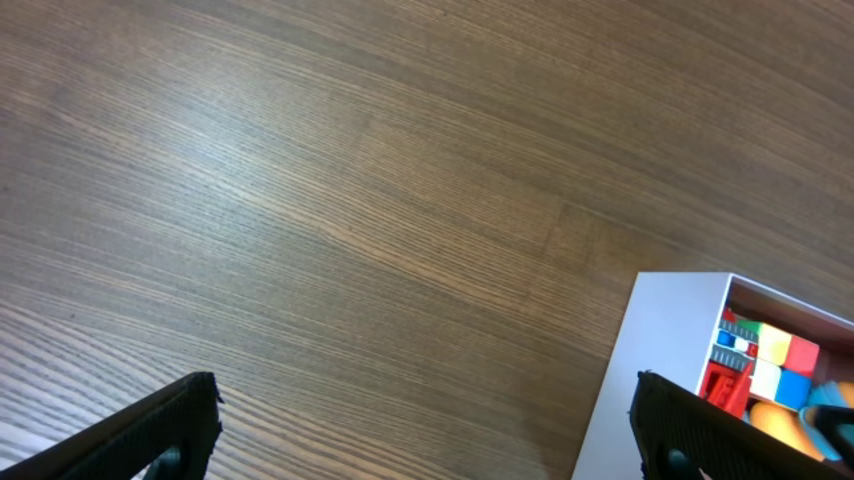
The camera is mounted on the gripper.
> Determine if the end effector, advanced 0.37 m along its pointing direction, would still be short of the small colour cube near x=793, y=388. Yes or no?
No
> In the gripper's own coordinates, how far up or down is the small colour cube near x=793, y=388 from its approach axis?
15.3 cm down
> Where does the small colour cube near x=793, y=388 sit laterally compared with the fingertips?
25.8 cm to the right
